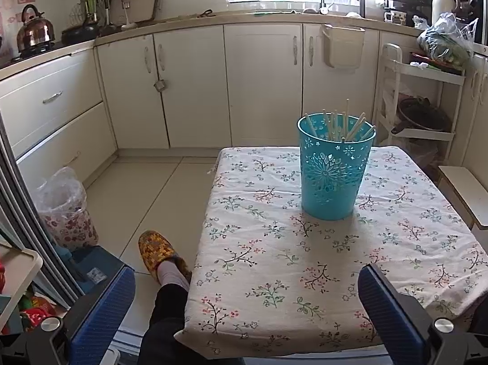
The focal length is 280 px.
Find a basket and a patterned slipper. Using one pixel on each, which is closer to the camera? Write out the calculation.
Basket: at (333, 167), depth ≈ 40.6 cm
Patterned slipper: at (155, 248), depth ≈ 86.4 cm
Depths: 40.6 < 86.4
Closer to the camera: basket
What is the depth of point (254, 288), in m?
0.360
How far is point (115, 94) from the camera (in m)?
1.377
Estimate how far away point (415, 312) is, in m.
0.070
